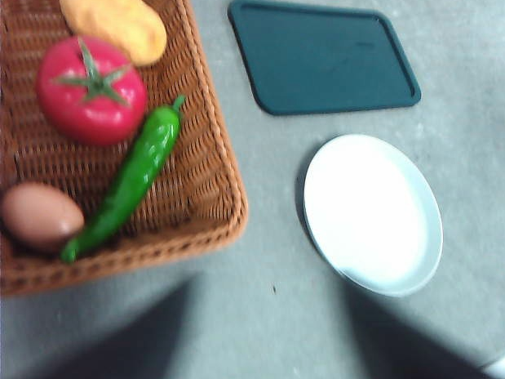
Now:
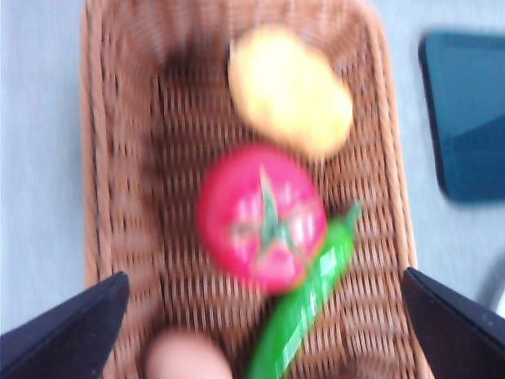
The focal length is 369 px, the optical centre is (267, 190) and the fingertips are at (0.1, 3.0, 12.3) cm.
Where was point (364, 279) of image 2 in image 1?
[192, 146]
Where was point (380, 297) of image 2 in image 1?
[203, 152]
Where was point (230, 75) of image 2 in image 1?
[61, 0]
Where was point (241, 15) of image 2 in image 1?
out of view
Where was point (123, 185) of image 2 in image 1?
out of view
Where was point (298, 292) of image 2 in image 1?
[136, 153]
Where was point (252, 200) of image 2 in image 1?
[77, 64]
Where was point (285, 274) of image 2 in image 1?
[114, 118]
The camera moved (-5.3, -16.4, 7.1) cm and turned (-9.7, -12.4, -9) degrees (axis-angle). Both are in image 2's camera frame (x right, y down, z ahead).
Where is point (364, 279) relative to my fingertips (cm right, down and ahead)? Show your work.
In image 1: (192, 146)
Lens distortion: small
Without the rotation = (192, 146) rotated by (9.7, 12.4, 9) degrees = (284, 77)
Parallax in y = 77 − 279 = -202 px
Pixels from centre = 77 − 190 = -113 px
Depth = (focal length × move down − pixels from centre × move ahead) / parallax = (369 × (-16.4) − (-113) × 7.1) / (-202) = (-6051.6 − (-802.3)) / (-202) = -5249.3 / (-202) = 26.0 cm
Right of the camera = (x − centre x) × depth / focal length = (364 − 267) × 26.0 / 369 = 6.8 cm
Down from the camera = (y − centre y) × depth / focal length = (279 − 190) × 26.0 / 369 = 6.3 cm
From the fingertips = (right, down, depth) − fingertips = (6.8, 6.3, 26.0) − (0.1, 3.0, 12.3) = (6.7, 3.3, 13.7) cm
Between the fingers? no
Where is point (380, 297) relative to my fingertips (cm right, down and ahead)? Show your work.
In image 1: (203, 152)
Lens distortion: small
Without the rotation = (203, 152) rotated by (9.7, 12.4, 9) degrees = (294, 84)
Parallax in y = 84 − 297 = -213 px
Pixels from centre = 84 − 190 = -106 px
Depth = (focal length × move down − pixels from centre × move ahead) / parallax = (369 × (-16.4) − (-106) × 7.1) / (-213) = (-6051.6 − (-752.6)) / (-213) = -5299 / (-213) = 24.9 cm
Right of the camera = (x − centre x) × depth / focal length = (380 − 267) × 24.9 / 369 = 7.6 cm
Down from the camera = (y − centre y) × depth / focal length = (297 − 190) × 24.9 / 369 = 7.2 cm
From the fingertips = (right, down, depth) − fingertips = (7.6, 7.2, 24.9) − (0.1, 3.0, 12.3) = (7.5, 4.2, 12.6) cm
Between the fingers? no
